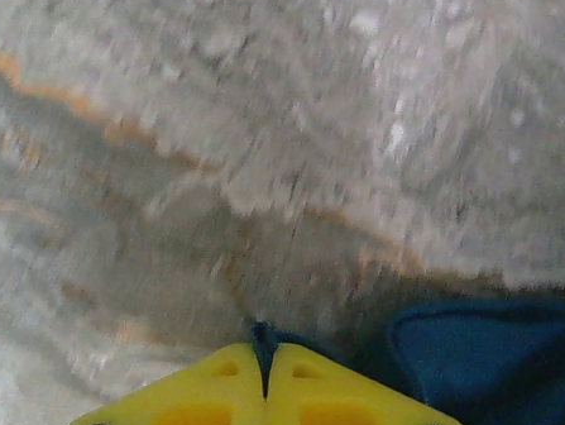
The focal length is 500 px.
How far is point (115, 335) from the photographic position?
93 mm

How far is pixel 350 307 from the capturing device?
9.6 cm

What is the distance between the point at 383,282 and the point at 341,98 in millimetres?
36

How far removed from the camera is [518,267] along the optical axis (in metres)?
0.097

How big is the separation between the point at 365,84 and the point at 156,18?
3.4cm

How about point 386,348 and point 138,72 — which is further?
point 386,348

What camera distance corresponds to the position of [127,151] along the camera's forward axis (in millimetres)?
80

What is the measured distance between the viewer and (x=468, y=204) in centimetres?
9.0

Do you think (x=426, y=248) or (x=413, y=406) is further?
(x=426, y=248)

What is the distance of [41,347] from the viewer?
0.092 m

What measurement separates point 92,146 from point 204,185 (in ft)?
0.063

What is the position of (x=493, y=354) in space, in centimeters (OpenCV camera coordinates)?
(3.9, 2.6, 9.4)

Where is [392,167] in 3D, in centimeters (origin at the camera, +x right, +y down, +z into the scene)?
(1.9, -0.8, 8.6)

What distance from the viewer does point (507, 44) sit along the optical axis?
80 millimetres

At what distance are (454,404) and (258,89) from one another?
2.61 inches

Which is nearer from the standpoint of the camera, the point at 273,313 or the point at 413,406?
the point at 413,406

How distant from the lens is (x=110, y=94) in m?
0.076

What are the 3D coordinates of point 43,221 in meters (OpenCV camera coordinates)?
(-0.041, 0.002, 0.083)

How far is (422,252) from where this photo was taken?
0.093 m

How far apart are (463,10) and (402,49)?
0.036ft

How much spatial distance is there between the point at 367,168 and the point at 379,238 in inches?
0.54
